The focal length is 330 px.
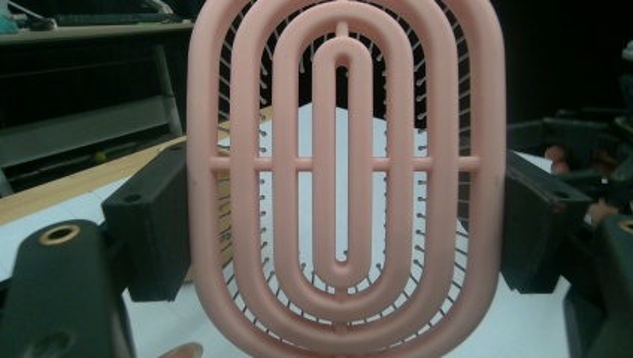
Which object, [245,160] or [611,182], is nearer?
[245,160]

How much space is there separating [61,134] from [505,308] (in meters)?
1.761

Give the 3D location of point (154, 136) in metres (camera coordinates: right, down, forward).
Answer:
(-0.907, -0.241, 1.799)

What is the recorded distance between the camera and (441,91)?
0.071 meters

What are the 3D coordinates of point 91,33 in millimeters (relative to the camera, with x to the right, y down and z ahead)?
(-702, -455, 1000)

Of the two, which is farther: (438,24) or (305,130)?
(305,130)

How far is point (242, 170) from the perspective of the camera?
72 millimetres

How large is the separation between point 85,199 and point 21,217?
5.4cm

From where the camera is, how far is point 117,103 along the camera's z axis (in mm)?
1554

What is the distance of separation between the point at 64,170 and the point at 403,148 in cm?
209.3

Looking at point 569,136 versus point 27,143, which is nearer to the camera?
point 569,136

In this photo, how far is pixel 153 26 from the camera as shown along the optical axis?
4.018 ft

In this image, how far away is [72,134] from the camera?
57.19 inches

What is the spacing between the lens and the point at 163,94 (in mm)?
1664

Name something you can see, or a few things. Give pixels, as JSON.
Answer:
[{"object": "brush", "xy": [482, 185]}]

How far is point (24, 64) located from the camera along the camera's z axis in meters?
1.258

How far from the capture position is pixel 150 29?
3.831 feet

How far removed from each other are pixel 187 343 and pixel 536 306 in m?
0.245
